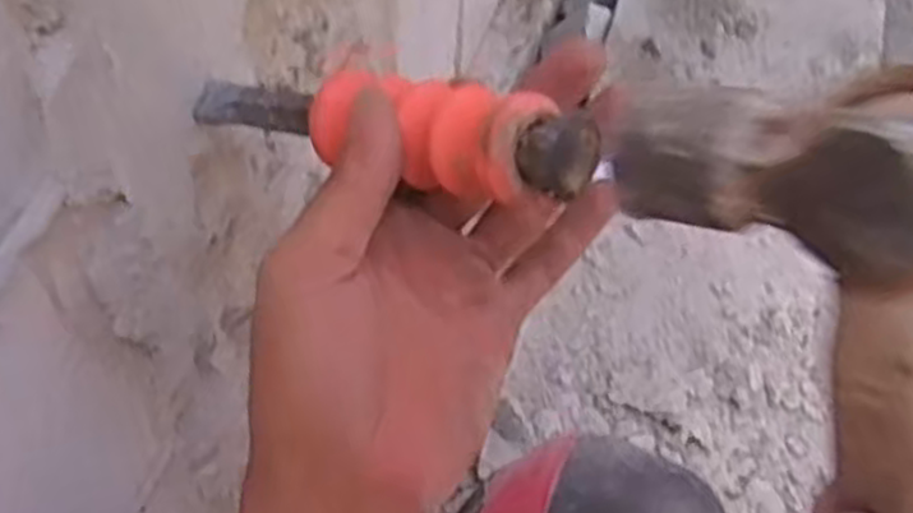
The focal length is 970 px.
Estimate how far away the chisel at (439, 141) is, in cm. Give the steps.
Endpoints: (197, 95), (609, 167)
Physical size ≈ 14.0 cm
Size in pixels = √((609 − 197)² + (167 − 95)²) = 418 px
Distance from the camera = focal length × physical size / size in pixels = 970 × 14.0 / 418 = 32.5 cm
